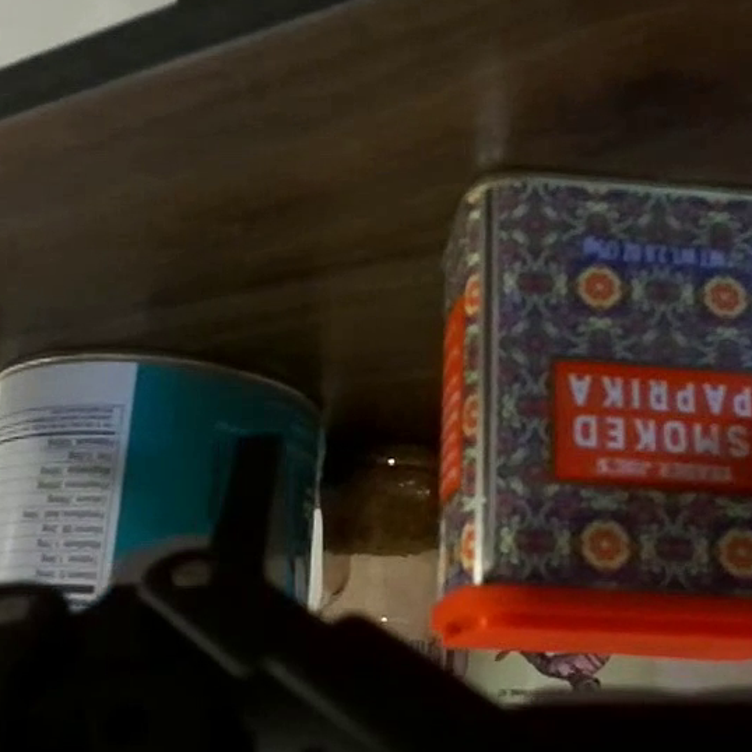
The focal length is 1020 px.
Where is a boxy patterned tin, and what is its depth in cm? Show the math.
Location: (628, 447)
Opposite edges: (636, 591), (647, 185)
Apparent size = sqrt((647 - 636)**2 + (591 - 185)**2) = 406 px
Real size ~ 7.0 cm
Distance from the camera = focal length * real size / apparent size = 1020 * 7.0 / 406 = 17.6 cm
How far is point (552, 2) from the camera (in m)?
0.144
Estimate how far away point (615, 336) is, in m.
0.167
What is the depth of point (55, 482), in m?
0.268
